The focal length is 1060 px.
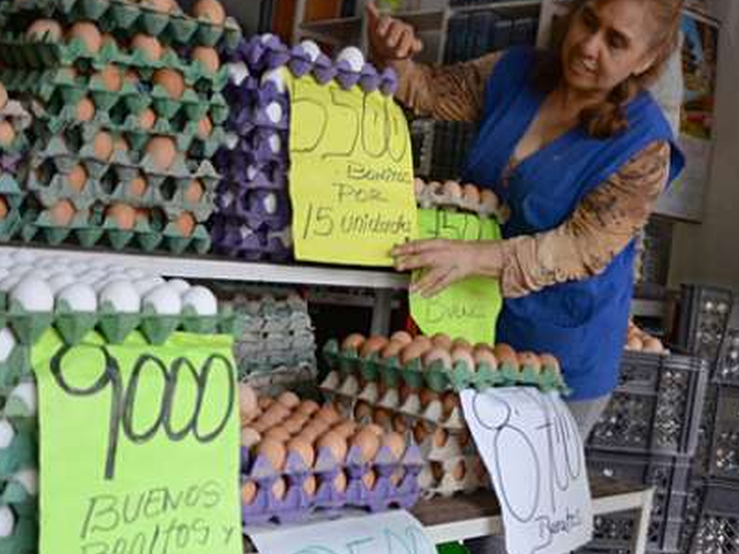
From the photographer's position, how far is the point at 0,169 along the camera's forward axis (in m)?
1.56

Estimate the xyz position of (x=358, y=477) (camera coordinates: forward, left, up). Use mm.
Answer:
(1553, 16, -293)

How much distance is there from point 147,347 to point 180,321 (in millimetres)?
54

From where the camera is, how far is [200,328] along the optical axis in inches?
53.0

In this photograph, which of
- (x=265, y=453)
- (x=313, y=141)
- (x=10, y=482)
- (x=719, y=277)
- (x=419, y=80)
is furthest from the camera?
(x=719, y=277)

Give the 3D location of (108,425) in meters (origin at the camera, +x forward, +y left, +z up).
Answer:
(1.23, 0.29, -0.17)

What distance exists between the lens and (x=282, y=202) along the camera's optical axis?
1.76 metres

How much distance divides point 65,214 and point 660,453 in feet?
6.97

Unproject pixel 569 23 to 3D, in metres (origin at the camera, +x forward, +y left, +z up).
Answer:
(1.95, -0.37, 0.47)

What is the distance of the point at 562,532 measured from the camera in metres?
1.77

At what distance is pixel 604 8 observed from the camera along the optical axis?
183 cm

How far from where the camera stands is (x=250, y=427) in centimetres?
152

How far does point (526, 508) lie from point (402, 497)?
0.77 ft

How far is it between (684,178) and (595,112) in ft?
8.83

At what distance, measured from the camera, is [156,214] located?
5.58ft

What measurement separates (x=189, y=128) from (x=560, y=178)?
673mm

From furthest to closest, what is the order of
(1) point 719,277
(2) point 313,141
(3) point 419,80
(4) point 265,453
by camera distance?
1. (1) point 719,277
2. (3) point 419,80
3. (2) point 313,141
4. (4) point 265,453

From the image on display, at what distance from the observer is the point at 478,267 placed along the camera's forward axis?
6.11 feet

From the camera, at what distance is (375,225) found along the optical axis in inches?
71.7

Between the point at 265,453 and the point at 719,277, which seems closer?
the point at 265,453

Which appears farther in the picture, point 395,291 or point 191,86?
point 395,291

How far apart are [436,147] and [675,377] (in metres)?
1.15
